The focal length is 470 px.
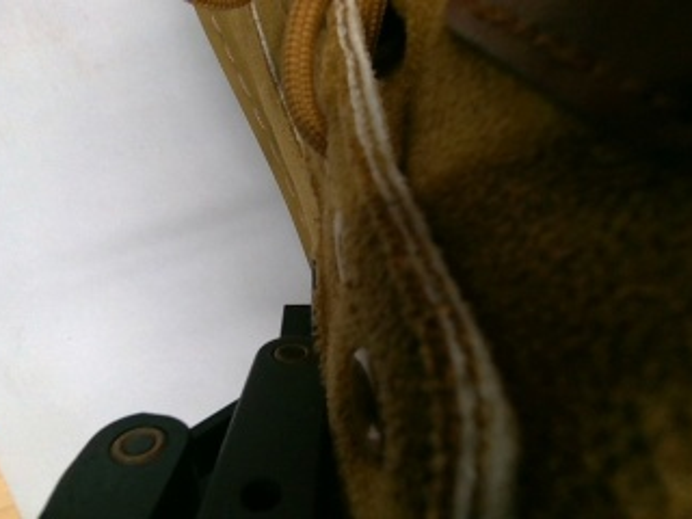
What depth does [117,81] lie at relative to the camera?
0.160 meters

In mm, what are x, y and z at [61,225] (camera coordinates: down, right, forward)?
(-12, -106, 169)

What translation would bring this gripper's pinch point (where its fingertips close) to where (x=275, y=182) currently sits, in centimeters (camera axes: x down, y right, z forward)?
(-3.6, -3.1, 5.8)

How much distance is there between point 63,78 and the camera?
0.519 feet

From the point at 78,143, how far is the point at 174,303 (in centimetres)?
6.7

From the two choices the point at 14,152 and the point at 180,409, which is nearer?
the point at 14,152

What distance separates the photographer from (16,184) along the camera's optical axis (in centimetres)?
16.5

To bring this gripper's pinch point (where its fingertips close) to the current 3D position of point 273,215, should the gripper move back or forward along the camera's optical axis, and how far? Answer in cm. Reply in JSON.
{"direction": "forward", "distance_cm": 6.0}

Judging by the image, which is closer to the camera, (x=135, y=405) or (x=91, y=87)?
(x=91, y=87)

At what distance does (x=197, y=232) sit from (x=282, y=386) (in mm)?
111

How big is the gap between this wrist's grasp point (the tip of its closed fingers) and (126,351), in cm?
11.7

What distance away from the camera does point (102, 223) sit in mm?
170

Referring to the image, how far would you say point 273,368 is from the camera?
80 millimetres

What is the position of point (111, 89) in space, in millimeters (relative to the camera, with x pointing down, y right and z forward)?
(-59, -82, 160)

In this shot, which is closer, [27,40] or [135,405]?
[27,40]

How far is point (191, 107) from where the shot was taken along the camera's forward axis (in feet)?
0.536

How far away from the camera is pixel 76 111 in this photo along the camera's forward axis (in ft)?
0.528

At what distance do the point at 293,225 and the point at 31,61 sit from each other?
0.349ft

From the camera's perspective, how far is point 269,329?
183 mm

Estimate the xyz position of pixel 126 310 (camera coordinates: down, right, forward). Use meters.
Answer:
(0.020, -0.085, 0.178)

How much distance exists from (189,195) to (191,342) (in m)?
0.058

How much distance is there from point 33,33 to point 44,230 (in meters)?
0.068

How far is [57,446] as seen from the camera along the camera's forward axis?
188mm

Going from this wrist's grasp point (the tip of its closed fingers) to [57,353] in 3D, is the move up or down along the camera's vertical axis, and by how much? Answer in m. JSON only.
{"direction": "down", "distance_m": 0.030}

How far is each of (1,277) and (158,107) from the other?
0.293 ft
